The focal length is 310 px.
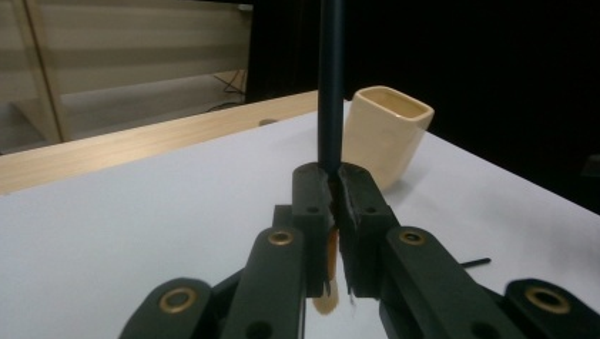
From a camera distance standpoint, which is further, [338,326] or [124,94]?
[124,94]

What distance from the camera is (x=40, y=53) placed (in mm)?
1101

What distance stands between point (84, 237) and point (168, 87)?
188.5 cm

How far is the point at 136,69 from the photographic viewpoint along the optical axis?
138.3 centimetres

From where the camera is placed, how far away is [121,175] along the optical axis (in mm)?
327

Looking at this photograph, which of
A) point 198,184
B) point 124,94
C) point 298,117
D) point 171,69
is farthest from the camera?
point 124,94

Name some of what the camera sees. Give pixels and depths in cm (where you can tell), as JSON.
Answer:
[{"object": "cup", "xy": [388, 130], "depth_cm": 34.8}, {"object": "brush", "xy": [328, 84]}]

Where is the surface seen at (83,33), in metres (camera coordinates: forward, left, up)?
(1.163, 0.822, 0.517)

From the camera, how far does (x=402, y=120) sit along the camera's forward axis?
0.337 m

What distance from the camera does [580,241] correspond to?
1.363 feet

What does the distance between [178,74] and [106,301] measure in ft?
5.014

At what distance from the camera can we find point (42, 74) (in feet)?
3.710

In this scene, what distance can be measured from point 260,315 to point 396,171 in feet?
1.189

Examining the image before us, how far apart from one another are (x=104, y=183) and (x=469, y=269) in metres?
0.390

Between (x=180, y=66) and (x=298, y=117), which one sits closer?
(x=298, y=117)

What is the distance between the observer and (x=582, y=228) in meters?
0.443

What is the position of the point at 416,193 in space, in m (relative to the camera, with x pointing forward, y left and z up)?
(0.425, -0.161, -0.032)

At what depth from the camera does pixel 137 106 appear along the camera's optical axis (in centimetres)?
168.3
